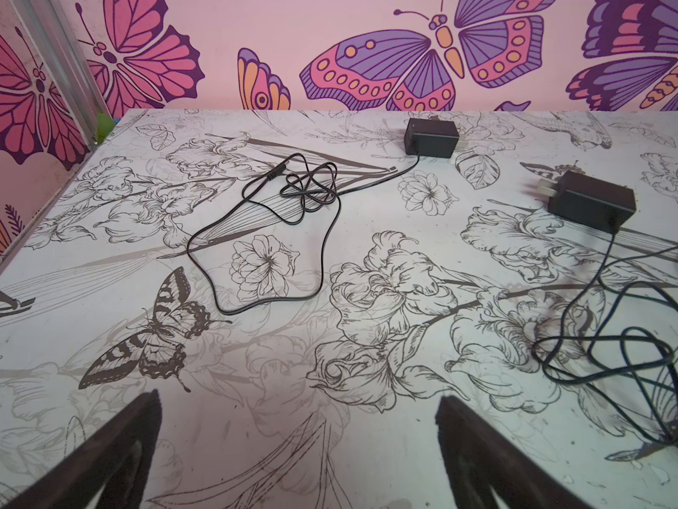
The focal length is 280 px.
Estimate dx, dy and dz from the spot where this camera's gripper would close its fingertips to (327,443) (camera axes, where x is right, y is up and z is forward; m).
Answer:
(0.008, -0.045, 0.061)

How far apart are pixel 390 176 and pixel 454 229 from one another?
83 millimetres

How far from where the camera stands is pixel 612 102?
1.522 feet

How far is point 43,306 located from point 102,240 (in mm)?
61

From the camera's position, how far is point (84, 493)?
2.24 inches

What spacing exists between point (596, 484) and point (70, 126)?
1.901ft

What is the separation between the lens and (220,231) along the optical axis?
236 mm

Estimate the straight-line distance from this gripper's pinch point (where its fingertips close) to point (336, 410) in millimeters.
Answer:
80

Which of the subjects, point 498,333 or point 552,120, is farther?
point 552,120

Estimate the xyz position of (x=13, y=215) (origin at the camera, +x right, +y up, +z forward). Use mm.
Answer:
(-349, 39, 256)

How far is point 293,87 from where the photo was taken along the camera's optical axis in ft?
1.259

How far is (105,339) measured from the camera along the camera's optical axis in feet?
0.548

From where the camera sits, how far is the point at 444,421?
0.098m

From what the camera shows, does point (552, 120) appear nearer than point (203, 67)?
No

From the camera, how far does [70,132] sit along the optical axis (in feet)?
1.094

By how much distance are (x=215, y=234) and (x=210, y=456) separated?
0.496 ft

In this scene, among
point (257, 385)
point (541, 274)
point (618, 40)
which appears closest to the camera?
point (257, 385)

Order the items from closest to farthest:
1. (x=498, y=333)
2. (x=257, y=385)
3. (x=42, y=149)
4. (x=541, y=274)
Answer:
(x=257, y=385), (x=498, y=333), (x=541, y=274), (x=42, y=149)

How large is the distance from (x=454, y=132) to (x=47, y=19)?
472 millimetres

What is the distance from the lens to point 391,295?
0.717 ft

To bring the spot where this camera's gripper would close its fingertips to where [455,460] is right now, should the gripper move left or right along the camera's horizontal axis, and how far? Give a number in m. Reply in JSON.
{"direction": "right", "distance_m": 0.049}

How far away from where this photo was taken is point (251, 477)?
0.461 feet

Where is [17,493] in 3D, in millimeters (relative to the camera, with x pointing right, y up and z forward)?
(-156, -109, 119)

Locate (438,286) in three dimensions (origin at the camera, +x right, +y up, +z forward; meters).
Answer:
(0.072, -0.022, 0.228)

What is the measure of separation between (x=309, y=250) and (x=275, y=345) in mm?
80

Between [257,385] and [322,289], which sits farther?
[322,289]

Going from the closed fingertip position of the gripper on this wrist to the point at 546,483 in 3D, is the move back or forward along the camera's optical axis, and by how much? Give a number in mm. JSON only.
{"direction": "back", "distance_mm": 27}
